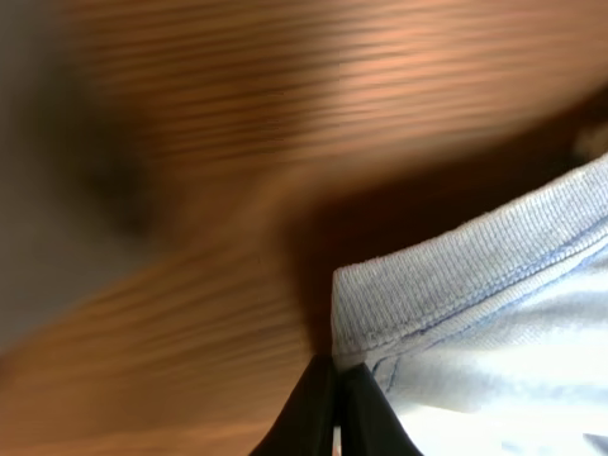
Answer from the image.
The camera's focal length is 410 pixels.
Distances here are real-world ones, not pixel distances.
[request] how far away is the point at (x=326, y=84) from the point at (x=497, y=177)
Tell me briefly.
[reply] Around 0.079 meters.
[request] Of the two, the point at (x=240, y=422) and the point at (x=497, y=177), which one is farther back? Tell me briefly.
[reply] The point at (x=240, y=422) lies farther out.
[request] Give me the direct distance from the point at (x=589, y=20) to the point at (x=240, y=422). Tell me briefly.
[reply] Around 0.232 meters.
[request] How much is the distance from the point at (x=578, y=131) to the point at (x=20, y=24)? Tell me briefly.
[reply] My estimate is 0.207 meters.
